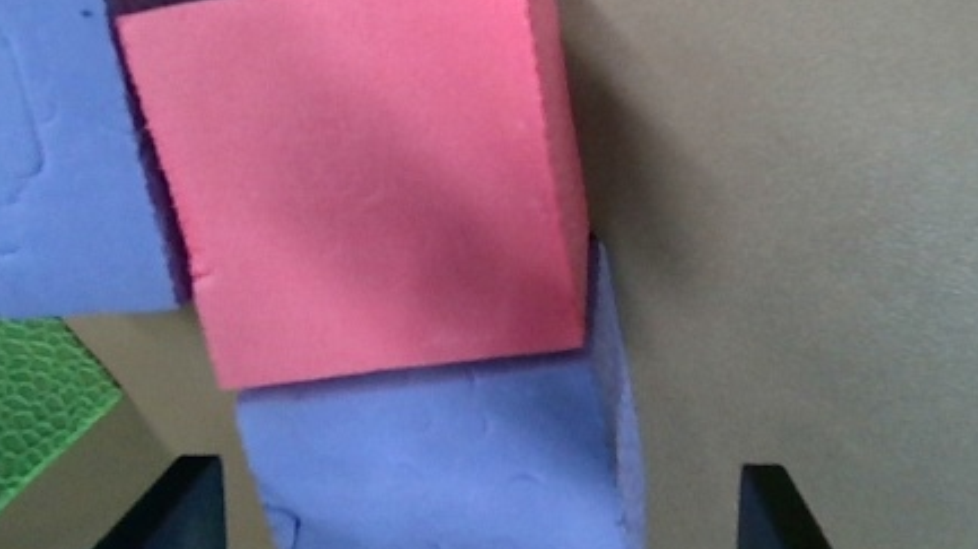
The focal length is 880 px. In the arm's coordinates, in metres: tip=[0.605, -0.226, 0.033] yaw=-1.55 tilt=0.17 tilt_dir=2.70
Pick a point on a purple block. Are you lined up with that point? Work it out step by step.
Purple block: at (455, 541)
Spot straight below the gripper: (482, 507)
Error right in the picture ~ -0.002 m
Error up in the picture ~ 0.006 m (as if seen from straight overhead; perspective puts the point's pixel below the landing spot)
Picture right, in the arm's axes = (cos(yaw), sin(yaw)) = (cos(-1.55), sin(-1.55)) = (0.021, -1.000)
Picture up, in the arm's axes = (-sin(yaw), cos(yaw)) = (1.000, 0.021)
Move = error right * picture right + error up * picture up = -0.002 * (0.021, -1.000) + 0.006 * (1.000, 0.021) = (0.006, 0.002) m
Goal = tip + move = (0.605, -0.226) + (0.006, 0.002) = (0.611, -0.224) m
Length of the move = sqrt(0.006**2 + 0.002**2) = 0.006 m
Lined up (within 0.02 m)? 0.006 < 0.02, so yes
